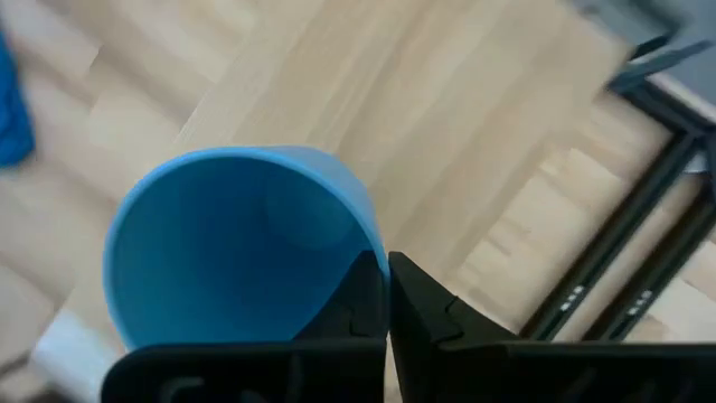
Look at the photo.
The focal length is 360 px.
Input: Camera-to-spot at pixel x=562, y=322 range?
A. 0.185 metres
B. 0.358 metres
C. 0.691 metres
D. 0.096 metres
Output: B
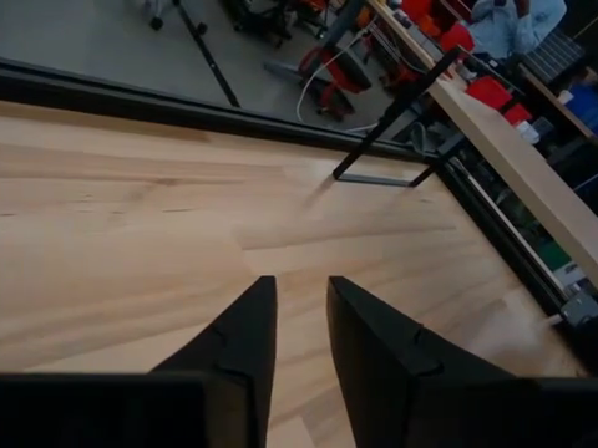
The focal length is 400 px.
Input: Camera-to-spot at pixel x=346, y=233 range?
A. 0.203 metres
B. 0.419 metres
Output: B
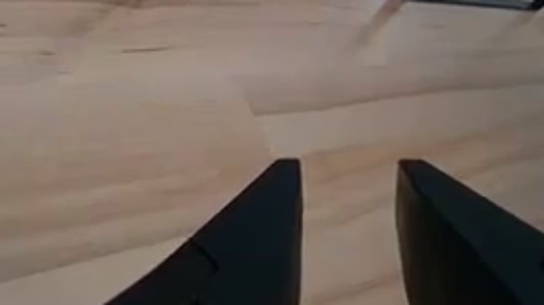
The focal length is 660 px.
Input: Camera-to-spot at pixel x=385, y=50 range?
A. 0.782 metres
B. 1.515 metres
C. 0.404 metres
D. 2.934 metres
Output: C
